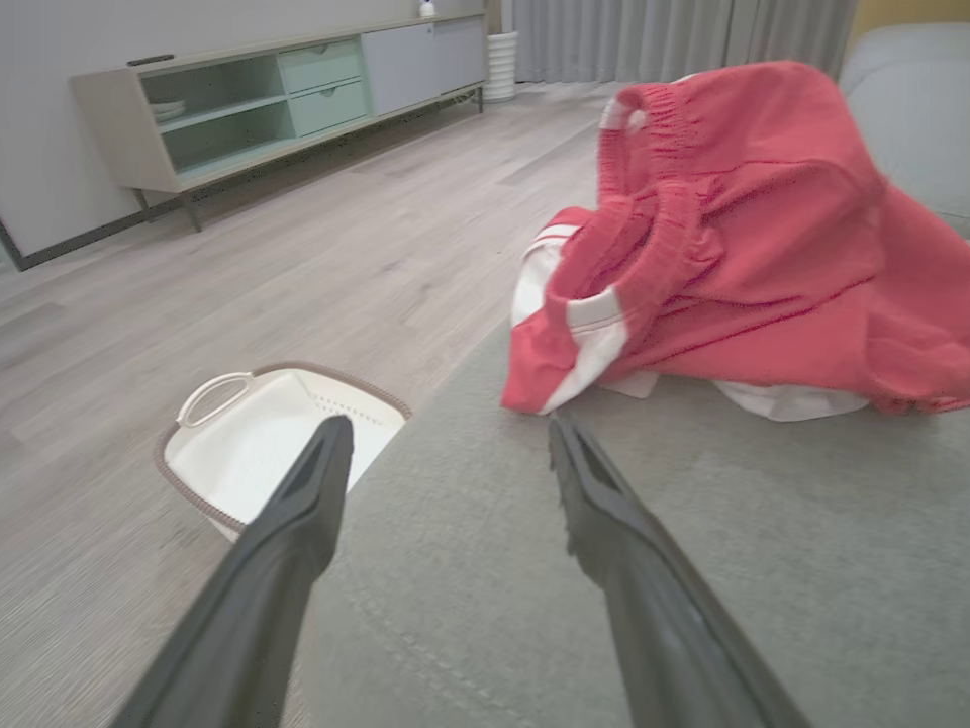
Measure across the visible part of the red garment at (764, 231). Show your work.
Actual span ≈ 13.4 cm
Opposite edges: (764, 385), (765, 63)
Span in the image = sqrt((765 - 764)^2 + (385 - 63)^2) = 322 px
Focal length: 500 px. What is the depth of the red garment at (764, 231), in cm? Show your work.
Depth = focal length * actual span / span in the image = 500 * 13.4 / 322 = 20.8 cm
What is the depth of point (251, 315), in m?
1.201
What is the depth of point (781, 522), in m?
0.192
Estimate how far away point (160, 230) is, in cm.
182.3
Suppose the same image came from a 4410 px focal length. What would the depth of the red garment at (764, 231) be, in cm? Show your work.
Depth = focal length * actual span / span in the image = 4410 * 13.4 / 322 = 183.5 cm
